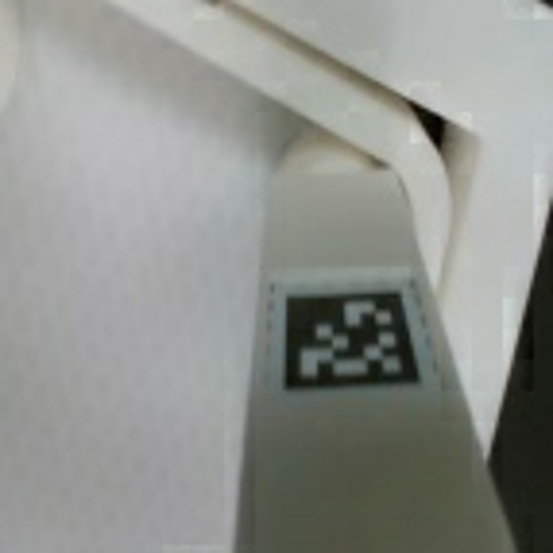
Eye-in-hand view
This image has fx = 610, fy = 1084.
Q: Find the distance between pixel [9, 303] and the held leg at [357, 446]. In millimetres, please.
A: 139mm.
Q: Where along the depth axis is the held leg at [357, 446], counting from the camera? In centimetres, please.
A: 7.2cm.
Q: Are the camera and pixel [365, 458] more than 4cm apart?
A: Yes.
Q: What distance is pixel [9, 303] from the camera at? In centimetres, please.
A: 18.2cm.
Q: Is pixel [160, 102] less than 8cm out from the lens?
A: No.
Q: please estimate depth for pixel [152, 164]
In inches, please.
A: 6.8in.
